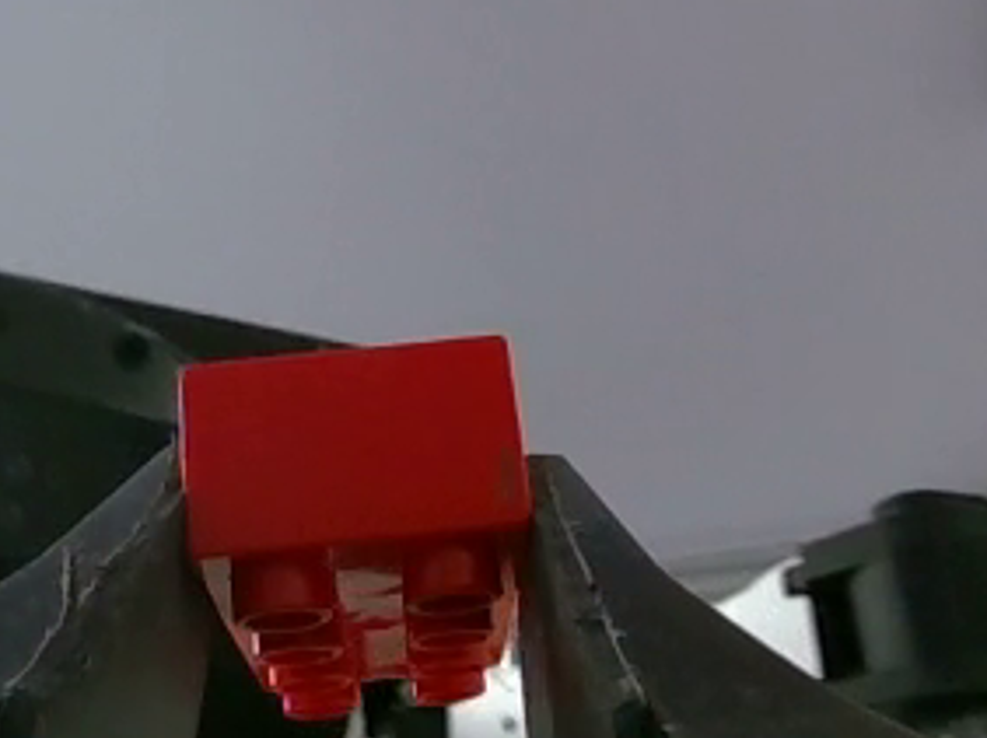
Ignore everything else; how wide is the red lego at 362,505 (inches)?
Answer:
~1.2 inches
What's the range from the camera to the red lego at 362,505 (inches)?
Answer:
~4.8 inches
